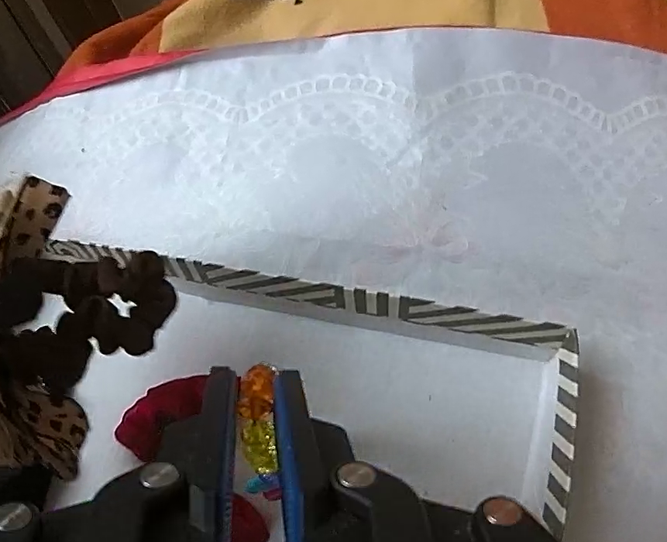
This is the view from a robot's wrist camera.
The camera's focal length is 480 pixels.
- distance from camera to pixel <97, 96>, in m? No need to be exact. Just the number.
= 0.30
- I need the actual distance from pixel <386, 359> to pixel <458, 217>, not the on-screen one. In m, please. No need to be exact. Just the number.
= 0.08
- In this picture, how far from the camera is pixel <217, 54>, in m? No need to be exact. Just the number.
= 0.28
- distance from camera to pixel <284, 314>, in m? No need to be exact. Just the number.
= 0.25
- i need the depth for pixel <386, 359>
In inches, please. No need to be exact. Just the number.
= 9
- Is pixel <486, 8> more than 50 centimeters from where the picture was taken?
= No
